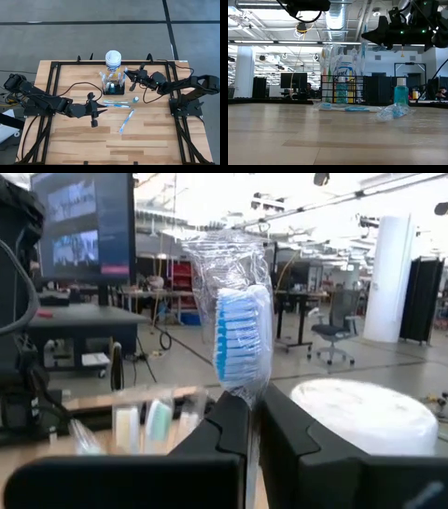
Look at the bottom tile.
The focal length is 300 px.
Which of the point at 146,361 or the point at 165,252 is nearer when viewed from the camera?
the point at 146,361

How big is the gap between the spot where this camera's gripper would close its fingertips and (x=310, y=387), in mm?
160

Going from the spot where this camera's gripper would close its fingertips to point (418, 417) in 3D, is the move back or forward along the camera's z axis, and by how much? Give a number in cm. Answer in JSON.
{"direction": "forward", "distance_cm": 9.6}

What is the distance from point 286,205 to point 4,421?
605.8cm

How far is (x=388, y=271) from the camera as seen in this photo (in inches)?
216.10

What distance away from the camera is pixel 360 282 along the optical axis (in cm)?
577.7

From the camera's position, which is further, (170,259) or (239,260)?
(170,259)

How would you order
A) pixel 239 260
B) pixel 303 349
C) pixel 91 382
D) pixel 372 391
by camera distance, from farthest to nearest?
1. pixel 303 349
2. pixel 91 382
3. pixel 372 391
4. pixel 239 260

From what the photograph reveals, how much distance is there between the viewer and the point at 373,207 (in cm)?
554.7

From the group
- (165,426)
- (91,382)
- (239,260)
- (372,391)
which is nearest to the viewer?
(239,260)

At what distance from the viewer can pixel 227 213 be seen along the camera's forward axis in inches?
229.79

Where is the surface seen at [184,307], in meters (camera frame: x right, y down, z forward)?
(-0.820, -0.703, 6.253)

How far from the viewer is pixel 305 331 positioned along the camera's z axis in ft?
18.129

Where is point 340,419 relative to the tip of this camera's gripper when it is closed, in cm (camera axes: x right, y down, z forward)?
(6.7, 3.3, 9.0)

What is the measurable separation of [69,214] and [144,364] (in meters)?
2.936

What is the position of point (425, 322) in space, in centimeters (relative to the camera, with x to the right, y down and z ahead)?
(375.4, -34.1, 564.3)

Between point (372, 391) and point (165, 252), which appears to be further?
point (165, 252)

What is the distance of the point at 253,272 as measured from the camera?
0.326 feet

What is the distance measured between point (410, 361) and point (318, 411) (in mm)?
5343

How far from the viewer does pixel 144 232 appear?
5584 mm

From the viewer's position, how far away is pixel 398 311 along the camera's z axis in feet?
18.557

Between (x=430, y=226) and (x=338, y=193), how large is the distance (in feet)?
6.034

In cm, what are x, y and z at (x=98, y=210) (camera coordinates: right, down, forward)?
(-38.1, -39.5, 91.1)

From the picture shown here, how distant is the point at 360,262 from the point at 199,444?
6.553 meters

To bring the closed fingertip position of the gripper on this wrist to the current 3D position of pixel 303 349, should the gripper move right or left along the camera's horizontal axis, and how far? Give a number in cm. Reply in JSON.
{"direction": "right", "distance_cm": 131.5}

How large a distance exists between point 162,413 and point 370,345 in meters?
5.998

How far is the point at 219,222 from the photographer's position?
5.874 meters
